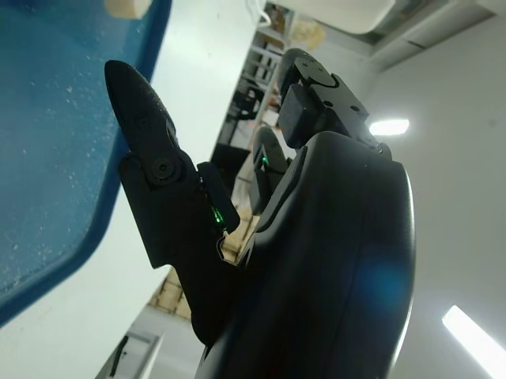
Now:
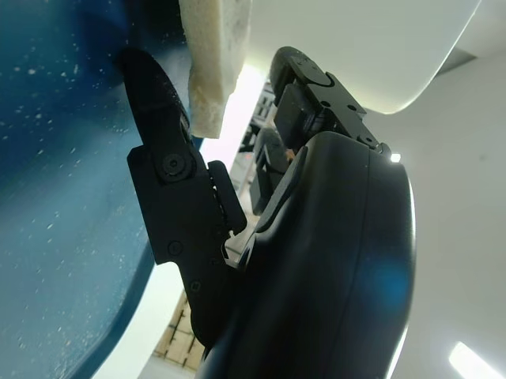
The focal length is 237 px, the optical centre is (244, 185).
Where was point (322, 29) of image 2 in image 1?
out of view
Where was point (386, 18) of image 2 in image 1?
out of view
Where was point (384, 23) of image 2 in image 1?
out of view
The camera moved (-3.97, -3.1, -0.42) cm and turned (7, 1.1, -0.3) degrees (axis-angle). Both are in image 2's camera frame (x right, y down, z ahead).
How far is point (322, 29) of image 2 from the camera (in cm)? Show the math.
Match in image 1: out of view, so can't triangulate
Estimated depth ≈ 20.2 cm
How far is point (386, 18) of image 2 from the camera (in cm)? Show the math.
Match in image 1: out of view, so can't triangulate
Estimated depth ≈ 18.9 cm
